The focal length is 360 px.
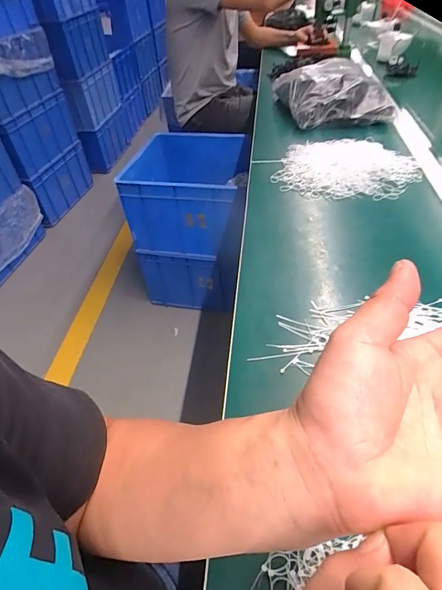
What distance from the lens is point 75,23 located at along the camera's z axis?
220.2 cm

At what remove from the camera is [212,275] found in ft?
4.534

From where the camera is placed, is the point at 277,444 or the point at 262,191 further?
the point at 262,191

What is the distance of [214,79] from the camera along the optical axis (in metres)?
1.556

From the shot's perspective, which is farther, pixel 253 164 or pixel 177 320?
pixel 177 320

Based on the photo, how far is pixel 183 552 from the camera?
0.223 metres

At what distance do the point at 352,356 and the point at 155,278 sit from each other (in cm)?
135.2

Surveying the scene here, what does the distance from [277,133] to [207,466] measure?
96.7 centimetres

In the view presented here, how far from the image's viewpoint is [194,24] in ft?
4.640

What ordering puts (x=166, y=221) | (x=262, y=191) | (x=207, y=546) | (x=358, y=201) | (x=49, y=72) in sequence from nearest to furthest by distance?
(x=207, y=546) → (x=358, y=201) → (x=262, y=191) → (x=166, y=221) → (x=49, y=72)

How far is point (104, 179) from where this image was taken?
256.4 cm

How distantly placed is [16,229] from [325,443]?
1.907 m

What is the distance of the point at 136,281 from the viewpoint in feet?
5.345

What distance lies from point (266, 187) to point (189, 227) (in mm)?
539

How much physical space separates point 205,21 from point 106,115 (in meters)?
1.394

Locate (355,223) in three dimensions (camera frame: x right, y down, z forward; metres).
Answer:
(0.238, -0.126, 0.631)

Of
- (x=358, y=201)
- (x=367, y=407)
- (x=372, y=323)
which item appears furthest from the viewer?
(x=358, y=201)

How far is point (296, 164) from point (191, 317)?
2.926 ft

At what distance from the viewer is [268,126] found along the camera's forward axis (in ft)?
3.433

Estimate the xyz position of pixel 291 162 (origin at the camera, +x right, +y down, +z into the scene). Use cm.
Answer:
(15.4, -29.1, 78.5)

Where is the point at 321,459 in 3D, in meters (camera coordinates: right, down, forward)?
(0.047, 0.077, 0.166)

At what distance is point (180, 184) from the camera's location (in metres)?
1.126
